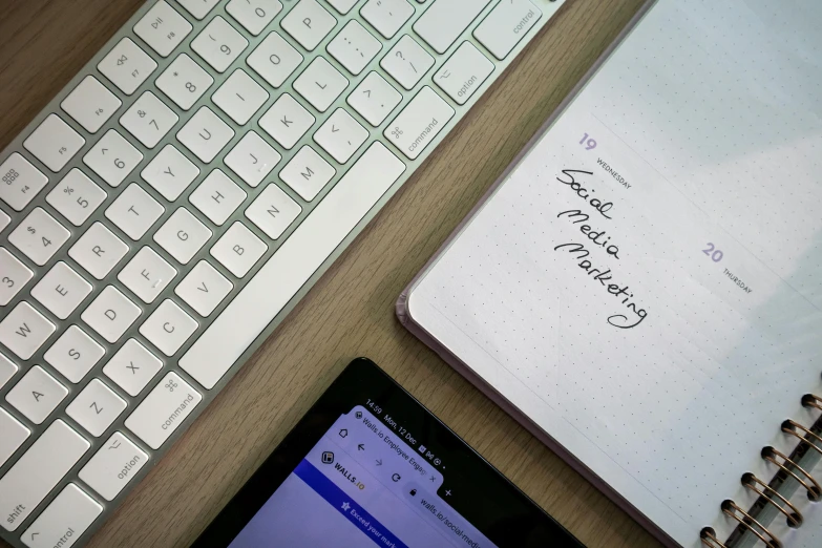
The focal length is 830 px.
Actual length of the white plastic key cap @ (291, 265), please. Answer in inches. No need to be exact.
Around 4 inches.
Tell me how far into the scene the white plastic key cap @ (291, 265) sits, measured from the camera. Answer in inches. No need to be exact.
Around 12 inches.
